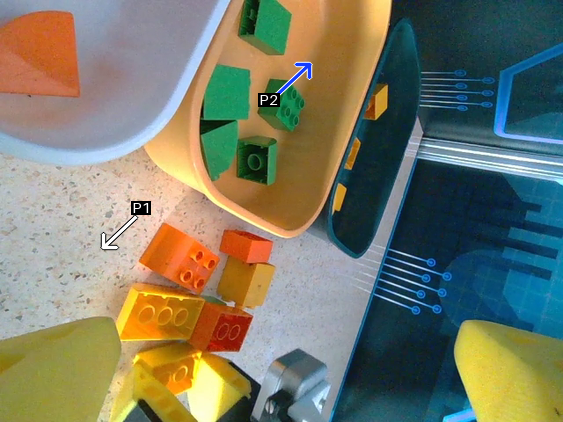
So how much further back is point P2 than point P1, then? Roughly 11.6 centimetres.
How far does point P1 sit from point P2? My estimate is 23.8 centimetres.
